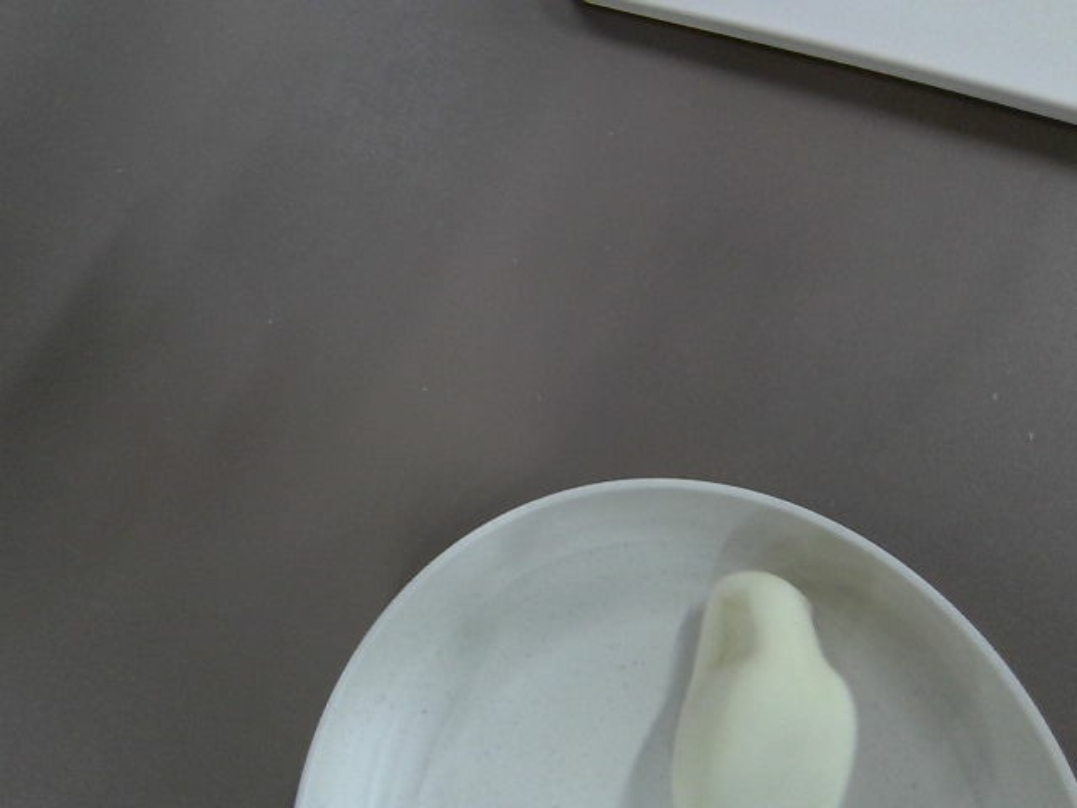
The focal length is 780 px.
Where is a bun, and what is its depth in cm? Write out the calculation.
Location: (768, 707)
Edge pixels: (687, 689), (848, 689)
Size in pixels = 848 - 687 = 161 px
Actual size ≈ 4.4 cm
Depth = focal length · actual size / size in pixels = 780 · 4.4 / 161 = 21.3 cm
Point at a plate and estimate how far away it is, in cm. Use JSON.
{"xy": [505, 674], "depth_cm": 24.1}
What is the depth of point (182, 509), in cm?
30.7
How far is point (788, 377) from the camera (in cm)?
26.1
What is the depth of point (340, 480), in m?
0.292
